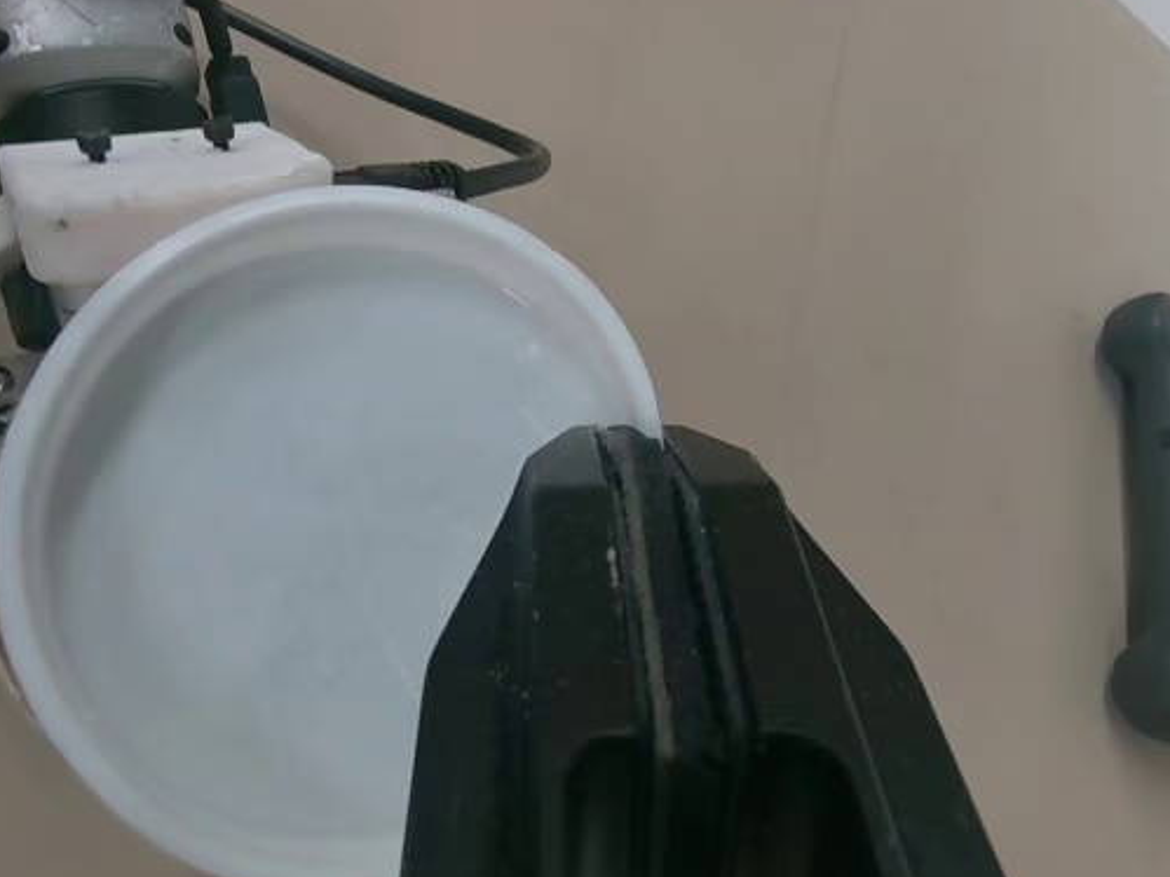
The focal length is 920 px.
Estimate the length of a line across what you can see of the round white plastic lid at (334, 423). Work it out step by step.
Actual span ≈ 6.8 cm
Edges: (115, 810), (459, 204)
Apparent span = √((459 − 115)² + (810 − 204)²) = 697 px
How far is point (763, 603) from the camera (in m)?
0.064
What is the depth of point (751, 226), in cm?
36.0
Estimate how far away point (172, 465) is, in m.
0.097
